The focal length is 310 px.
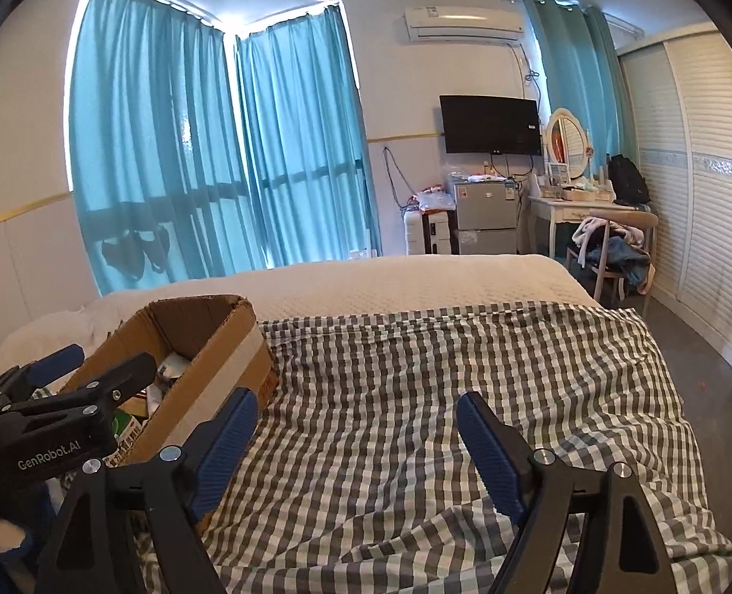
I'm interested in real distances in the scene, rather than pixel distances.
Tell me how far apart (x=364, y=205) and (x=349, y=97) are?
853 mm

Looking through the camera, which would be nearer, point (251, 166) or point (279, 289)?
point (279, 289)

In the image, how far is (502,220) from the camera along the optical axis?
1.690 meters

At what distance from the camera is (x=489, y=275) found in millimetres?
506

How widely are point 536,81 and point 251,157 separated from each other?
7.326ft

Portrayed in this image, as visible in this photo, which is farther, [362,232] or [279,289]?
[362,232]

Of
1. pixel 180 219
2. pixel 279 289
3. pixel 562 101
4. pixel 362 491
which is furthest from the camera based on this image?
pixel 562 101

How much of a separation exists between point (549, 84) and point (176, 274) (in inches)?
105.37

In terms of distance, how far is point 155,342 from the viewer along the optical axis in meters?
0.411

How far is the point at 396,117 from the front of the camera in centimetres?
185.5

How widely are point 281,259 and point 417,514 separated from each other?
2.380 m

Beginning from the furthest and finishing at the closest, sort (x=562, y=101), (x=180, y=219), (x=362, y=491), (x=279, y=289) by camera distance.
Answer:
(x=562, y=101)
(x=180, y=219)
(x=279, y=289)
(x=362, y=491)

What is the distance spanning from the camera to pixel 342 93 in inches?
74.11

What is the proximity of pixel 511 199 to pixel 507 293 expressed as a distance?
150.3 cm

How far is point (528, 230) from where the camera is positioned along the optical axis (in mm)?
1898

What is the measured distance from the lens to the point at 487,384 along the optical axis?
0.337 m

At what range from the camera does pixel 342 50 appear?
1.712m

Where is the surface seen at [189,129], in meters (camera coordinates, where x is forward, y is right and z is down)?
(1.360, -1.011, -0.991)

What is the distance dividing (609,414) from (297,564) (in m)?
0.341

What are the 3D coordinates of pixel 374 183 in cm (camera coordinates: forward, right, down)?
(206.4, 6.0, -80.5)

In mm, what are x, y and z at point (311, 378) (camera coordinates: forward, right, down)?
(409, -75, 113)

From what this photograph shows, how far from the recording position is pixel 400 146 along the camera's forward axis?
193.2 cm

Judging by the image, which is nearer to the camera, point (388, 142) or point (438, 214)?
point (438, 214)
